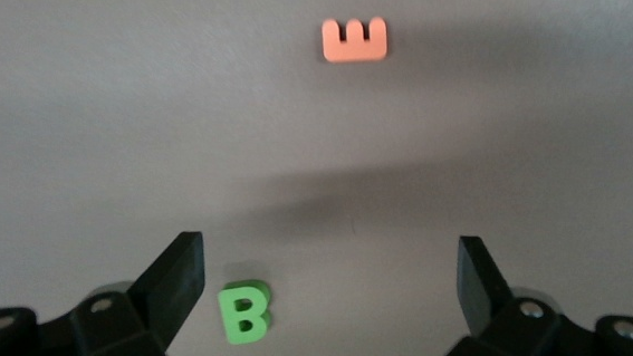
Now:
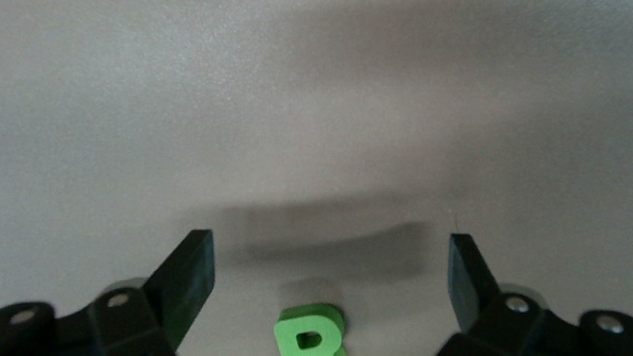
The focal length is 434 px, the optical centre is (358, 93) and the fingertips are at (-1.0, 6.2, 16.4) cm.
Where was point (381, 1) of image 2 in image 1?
[306, 69]
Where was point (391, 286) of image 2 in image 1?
[307, 267]
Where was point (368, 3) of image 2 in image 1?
[298, 70]
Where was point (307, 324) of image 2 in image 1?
[242, 293]
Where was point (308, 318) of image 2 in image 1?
[243, 289]
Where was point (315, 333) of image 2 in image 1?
[248, 299]
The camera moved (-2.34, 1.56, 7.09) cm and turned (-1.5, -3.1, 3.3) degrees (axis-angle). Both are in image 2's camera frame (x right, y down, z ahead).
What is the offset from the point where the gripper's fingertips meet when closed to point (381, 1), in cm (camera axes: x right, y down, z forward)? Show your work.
Same point in image 1: (306, 69)
Lens distortion: small
Corrected for the turn = (306, 69) rotated by (1.5, 3.1, -3.3) degrees = (328, 60)
Parallax in y = 60 - 1 = 59 px
Pixels from centre = 60 - 93 = -33 px
Depth = (focal length * move down - pixels from centre * move ahead) / parallax = (434 * 1.56 - (-33) * 7.09) / 59 = (677.04 - (-233.97)) / 59 = 911.01 / 59 = 15.4 cm
Right of the camera = (x - centre x) * depth / focal length = (381 - 358) * 15.4 / 434 = 0.8 cm
Down from the camera = (y - centre y) * depth / focal length = (1 - 93) * 15.4 / 434 = -3.3 cm
From the fingertips = (right, down, depth) - fingertips = (0.8, -3.3, 15.4) - (-1.0, 6.2, 16.4) = (1.8, -9.5, -1.0) cm
Would the fingertips close on that exact spot? no
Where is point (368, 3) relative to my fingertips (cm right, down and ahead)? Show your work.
Same point in image 1: (298, 70)
Lens distortion: small
Corrected for the turn = (298, 70) rotated by (1.5, 3.1, -3.3) degrees = (320, 62)
Parallax in y = 62 - 3 = 59 px
Pixels from centre = 62 - 93 = -31 px
Depth = (focal length * move down - pixels from centre * move ahead) / parallax = (434 * 1.56 - (-31) * 7.09) / 59 = (677.04 - (-219.79)) / 59 = 896.83 / 59 = 15.2 cm
Right of the camera = (x - centre x) * depth / focal length = (368 - 358) * 15.2 / 434 = 0.4 cm
Down from the camera = (y - centre y) * depth / focal length = (3 - 93) * 15.2 / 434 = -3.2 cm
From the fingertips = (right, down, depth) - fingertips = (0.4, -3.2, 15.2) - (-1.0, 6.2, 16.4) = (1.4, -9.4, -1.2) cm
Would the fingertips close on that exact spot? no
